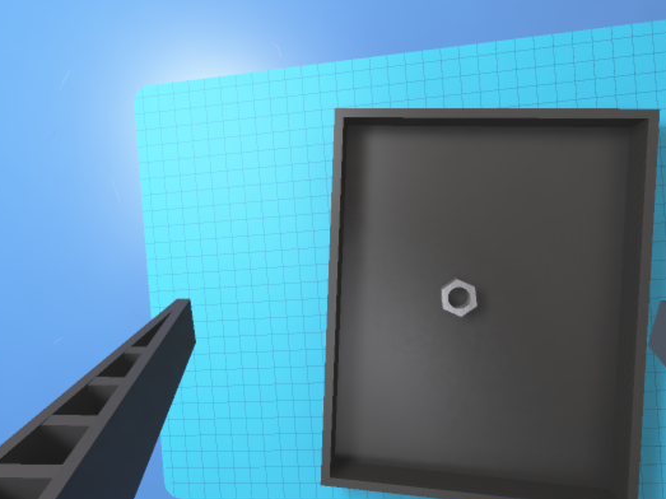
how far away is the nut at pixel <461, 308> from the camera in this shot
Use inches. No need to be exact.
Maybe 12 in.
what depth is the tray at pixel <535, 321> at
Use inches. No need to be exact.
Close to 12 in.
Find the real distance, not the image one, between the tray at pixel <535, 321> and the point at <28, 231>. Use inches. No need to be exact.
It's about 13 in.
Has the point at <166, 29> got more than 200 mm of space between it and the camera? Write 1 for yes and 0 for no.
1
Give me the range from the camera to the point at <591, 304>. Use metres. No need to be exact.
About 0.29 m from the camera.
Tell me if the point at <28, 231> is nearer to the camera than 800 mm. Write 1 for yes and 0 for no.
1
